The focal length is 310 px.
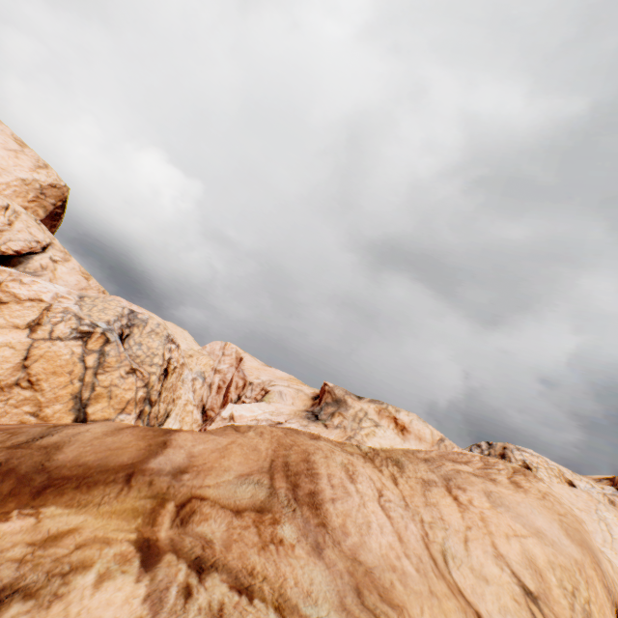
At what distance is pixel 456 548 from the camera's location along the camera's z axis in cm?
577

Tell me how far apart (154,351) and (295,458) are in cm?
3234

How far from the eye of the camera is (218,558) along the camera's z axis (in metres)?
3.73

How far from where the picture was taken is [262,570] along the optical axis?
3.67m

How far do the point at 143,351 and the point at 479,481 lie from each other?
33.8 meters

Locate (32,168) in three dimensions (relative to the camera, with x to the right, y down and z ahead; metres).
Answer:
(-44.65, -22.68, 49.88)

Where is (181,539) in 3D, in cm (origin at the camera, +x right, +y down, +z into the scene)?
(-171, 307, 412)

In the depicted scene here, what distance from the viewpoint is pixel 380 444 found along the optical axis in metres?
31.5

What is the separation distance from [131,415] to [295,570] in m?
32.6

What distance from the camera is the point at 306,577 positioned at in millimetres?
3768

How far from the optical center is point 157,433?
564 centimetres

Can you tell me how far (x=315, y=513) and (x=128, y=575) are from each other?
2.78 meters

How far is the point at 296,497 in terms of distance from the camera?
5.44m

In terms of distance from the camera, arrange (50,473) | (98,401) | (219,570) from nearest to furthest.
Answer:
(219,570)
(50,473)
(98,401)

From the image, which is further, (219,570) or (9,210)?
(9,210)

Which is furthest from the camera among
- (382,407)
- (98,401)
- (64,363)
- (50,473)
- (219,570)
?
(382,407)

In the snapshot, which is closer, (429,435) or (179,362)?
(429,435)

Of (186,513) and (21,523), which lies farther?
(186,513)

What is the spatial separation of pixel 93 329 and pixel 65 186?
4138 centimetres

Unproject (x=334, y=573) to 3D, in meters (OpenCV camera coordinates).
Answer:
(0.33, 3.46, 4.04)

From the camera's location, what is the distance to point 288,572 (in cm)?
374

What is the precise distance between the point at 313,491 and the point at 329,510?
0.47 meters

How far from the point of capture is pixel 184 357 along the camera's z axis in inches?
1794
